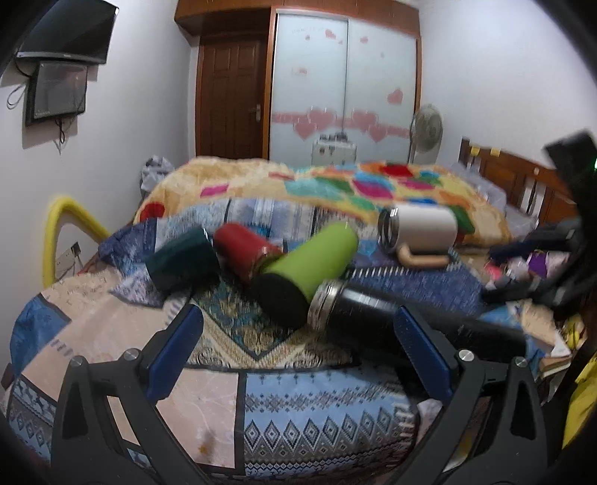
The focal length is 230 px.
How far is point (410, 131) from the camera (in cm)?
153.5
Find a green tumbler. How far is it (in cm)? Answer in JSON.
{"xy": [284, 288], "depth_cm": 20.9}
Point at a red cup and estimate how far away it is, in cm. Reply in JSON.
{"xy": [247, 253], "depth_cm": 26.5}
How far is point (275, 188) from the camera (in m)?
0.65
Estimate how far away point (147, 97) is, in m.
1.33
